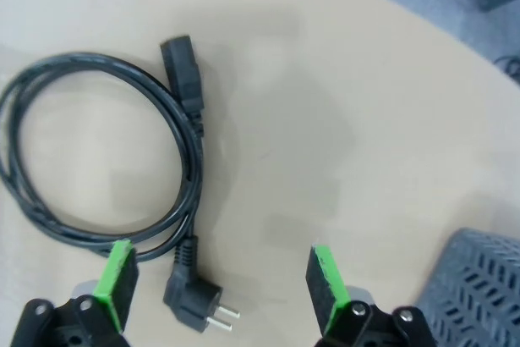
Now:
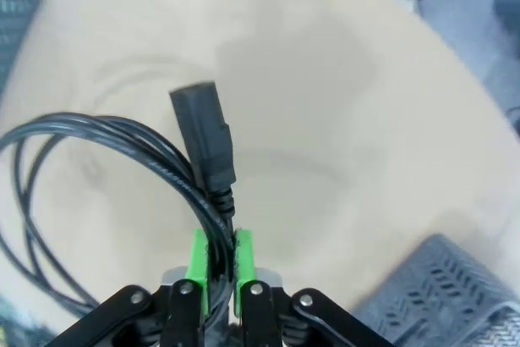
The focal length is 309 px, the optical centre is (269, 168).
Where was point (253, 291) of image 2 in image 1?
on the gripper
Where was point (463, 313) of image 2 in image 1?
[517, 322]
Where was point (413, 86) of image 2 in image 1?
[369, 63]
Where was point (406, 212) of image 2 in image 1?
[414, 219]
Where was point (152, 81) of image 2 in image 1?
[66, 159]
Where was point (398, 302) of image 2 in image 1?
[437, 324]
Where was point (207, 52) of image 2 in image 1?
[109, 107]
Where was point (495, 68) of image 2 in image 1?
[464, 29]
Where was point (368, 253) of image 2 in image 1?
[383, 280]
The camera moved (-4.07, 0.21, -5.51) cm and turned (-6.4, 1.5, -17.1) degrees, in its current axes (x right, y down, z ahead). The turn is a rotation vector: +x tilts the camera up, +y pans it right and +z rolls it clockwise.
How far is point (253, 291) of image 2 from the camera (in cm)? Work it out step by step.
Same point in image 1: it moves with the camera, so can't triangulate
Estimated depth ≈ 9.9 cm
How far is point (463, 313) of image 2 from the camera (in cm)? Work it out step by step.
Same point in image 1: (517, 322)
Lens distortion: too large to triangulate
Estimated depth ≈ 19.8 cm
